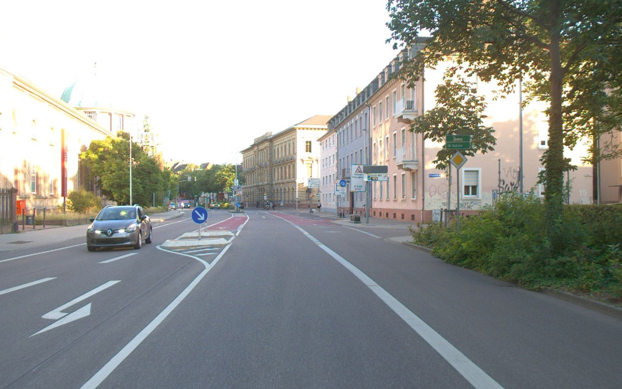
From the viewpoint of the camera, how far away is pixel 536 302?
9530 mm

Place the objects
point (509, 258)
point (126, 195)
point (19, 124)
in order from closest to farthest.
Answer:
point (509, 258), point (19, 124), point (126, 195)

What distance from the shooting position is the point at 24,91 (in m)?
44.2

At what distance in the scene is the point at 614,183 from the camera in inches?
1965

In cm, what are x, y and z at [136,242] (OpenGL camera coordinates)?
(-594, -155, -2009)

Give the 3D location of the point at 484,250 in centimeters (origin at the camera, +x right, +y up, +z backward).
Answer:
(423, -131, -1430)

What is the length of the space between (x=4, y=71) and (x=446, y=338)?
38.8 meters

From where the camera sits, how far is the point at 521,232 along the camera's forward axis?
13.7 metres

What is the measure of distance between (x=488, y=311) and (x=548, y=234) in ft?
15.5

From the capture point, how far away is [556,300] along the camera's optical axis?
386 inches

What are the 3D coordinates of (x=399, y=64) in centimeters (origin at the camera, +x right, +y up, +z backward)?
(239, 336, -1596)

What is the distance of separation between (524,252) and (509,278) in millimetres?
1022

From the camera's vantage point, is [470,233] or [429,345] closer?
[429,345]

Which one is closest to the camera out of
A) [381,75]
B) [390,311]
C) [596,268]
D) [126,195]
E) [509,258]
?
[390,311]

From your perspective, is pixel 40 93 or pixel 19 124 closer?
pixel 19 124

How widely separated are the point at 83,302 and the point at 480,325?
19.6 ft

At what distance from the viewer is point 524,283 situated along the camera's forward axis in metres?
11.7

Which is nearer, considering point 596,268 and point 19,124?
point 596,268

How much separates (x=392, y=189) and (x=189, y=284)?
40.8 metres

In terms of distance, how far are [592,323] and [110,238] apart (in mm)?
16003

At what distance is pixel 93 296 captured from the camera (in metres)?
9.75

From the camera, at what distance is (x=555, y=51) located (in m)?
12.7

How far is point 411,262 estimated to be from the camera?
15.6 metres
